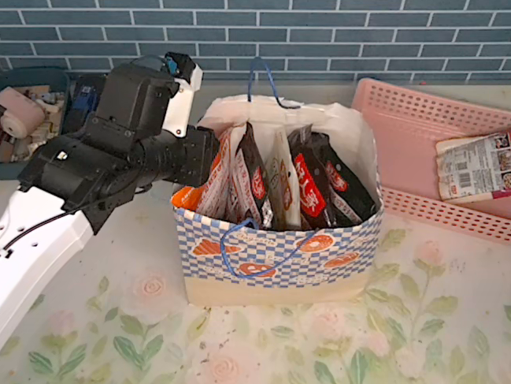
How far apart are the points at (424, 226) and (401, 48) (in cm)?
39.1
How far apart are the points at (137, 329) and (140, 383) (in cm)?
8.2
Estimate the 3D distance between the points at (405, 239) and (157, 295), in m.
0.431
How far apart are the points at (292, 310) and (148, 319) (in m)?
0.227
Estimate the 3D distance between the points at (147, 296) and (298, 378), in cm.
26.9
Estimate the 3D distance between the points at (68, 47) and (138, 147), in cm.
69.9
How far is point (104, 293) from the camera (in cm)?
93.7
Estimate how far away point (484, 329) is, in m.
0.907
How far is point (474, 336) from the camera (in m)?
0.897
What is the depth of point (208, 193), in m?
0.821
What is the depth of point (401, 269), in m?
0.968
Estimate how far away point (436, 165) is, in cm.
108.8
